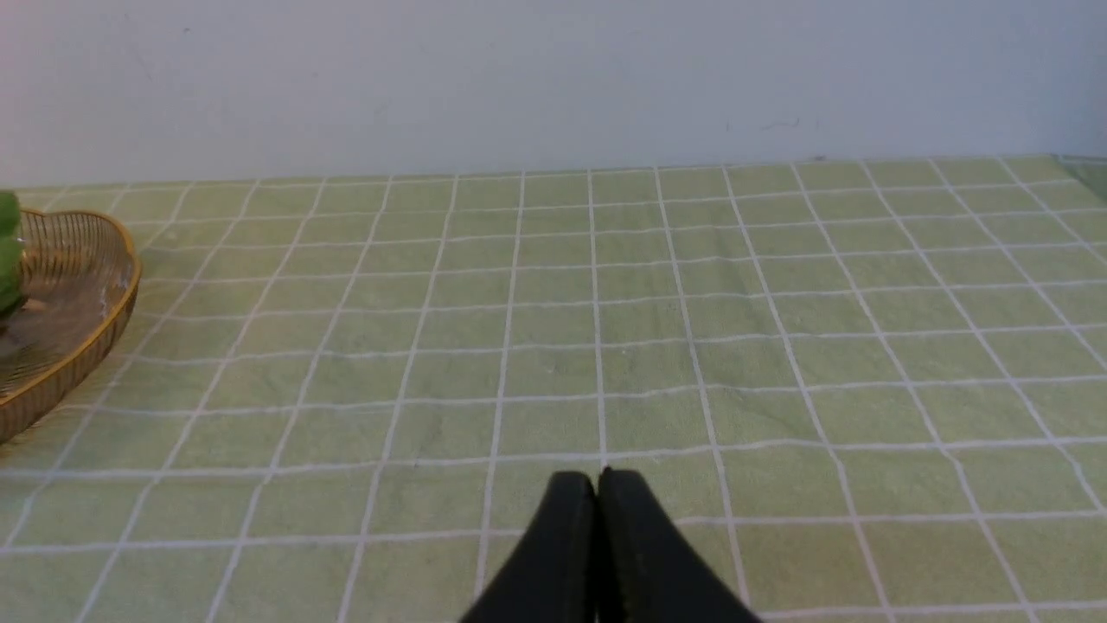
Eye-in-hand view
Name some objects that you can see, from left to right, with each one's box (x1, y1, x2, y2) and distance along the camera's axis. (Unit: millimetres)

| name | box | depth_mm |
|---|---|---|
| brown wicker basket | [0, 209, 141, 443] | 482 |
| green object | [0, 191, 24, 318] | 455 |

